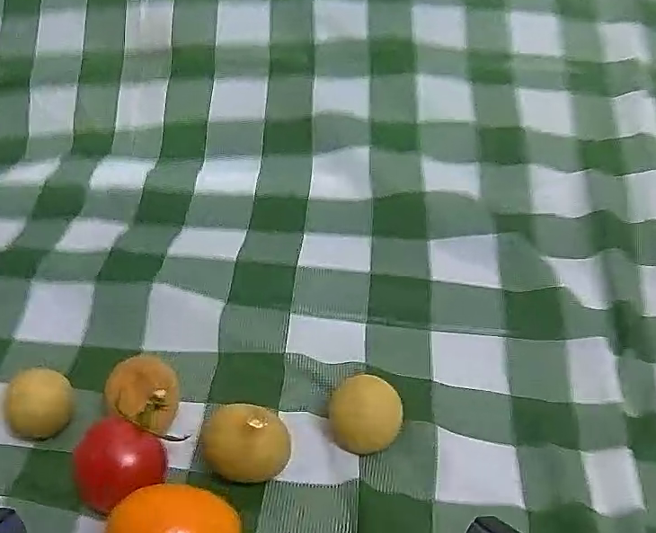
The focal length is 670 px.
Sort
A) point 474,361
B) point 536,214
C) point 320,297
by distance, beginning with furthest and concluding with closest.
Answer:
1. point 536,214
2. point 320,297
3. point 474,361

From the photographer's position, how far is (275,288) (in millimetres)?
297

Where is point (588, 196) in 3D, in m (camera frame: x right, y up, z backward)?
(0.140, 0.040, -0.342)

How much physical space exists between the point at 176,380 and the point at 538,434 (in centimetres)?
13.8

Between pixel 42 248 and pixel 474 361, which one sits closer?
pixel 474 361

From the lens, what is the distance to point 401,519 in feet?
0.680

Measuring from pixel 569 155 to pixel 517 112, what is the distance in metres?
0.039

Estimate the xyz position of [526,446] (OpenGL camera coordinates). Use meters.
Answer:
(0.076, -0.065, -0.239)

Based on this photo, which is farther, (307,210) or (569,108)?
(569,108)

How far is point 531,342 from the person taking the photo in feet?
0.919

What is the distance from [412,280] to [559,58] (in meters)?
0.190

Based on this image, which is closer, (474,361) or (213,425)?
(213,425)

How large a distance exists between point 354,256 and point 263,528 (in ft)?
0.482

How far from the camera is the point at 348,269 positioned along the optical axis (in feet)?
1.019

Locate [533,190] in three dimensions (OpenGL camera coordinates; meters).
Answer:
(0.109, 0.042, -0.346)

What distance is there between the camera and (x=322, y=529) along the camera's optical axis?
203 mm

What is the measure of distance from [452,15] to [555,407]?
25.6 cm

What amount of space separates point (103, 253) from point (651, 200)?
0.285 metres

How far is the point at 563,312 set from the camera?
0.292 metres

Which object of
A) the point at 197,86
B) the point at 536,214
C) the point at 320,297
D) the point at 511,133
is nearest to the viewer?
the point at 320,297

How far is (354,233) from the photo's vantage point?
0.330 meters

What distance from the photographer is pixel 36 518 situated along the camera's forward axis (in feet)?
0.650

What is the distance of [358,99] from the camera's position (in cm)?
38.2
